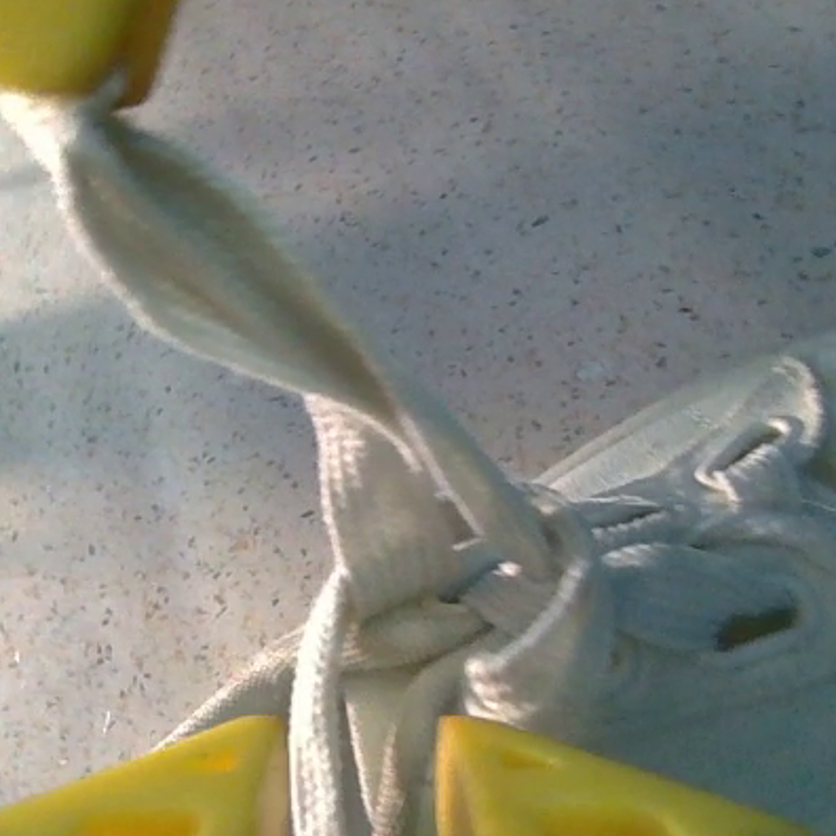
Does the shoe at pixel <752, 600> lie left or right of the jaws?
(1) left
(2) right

(2)

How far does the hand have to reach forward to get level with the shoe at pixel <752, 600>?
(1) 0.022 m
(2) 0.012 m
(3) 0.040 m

(3)

